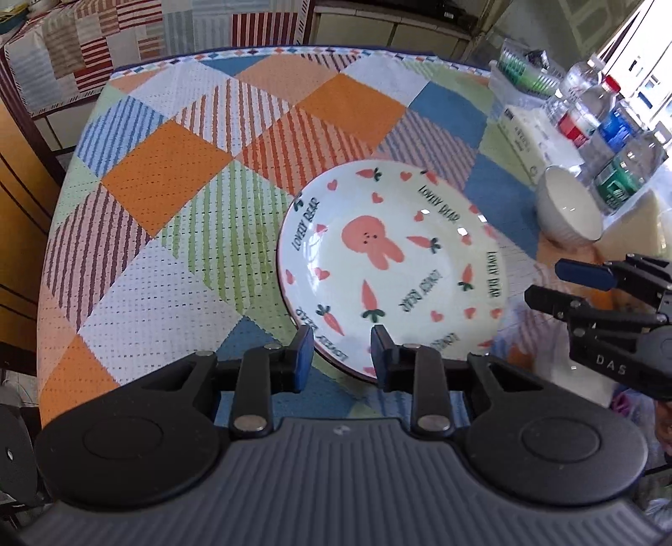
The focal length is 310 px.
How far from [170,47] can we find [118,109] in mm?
876

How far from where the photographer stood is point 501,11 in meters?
0.78

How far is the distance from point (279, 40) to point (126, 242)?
113.3 centimetres

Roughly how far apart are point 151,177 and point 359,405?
0.31 m

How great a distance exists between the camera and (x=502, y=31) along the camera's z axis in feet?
4.15

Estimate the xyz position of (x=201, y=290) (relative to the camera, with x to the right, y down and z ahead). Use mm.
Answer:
(-121, 28, 254)

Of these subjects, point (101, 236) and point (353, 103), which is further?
point (353, 103)

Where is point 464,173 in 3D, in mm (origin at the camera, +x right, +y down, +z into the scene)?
(162, -111, 378)

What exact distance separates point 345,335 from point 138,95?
0.45m

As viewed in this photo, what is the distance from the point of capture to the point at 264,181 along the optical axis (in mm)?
315

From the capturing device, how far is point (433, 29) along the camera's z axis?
106.2cm

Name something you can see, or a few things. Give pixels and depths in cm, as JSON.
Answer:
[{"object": "bench", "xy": [133, 40], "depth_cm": 77.6}]

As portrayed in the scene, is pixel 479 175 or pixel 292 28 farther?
pixel 292 28

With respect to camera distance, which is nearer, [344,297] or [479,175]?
[344,297]

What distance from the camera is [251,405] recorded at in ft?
0.23

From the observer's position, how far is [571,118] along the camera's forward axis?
0.38 m

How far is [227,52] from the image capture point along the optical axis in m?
0.42

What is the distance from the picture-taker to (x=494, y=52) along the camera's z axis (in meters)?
0.91
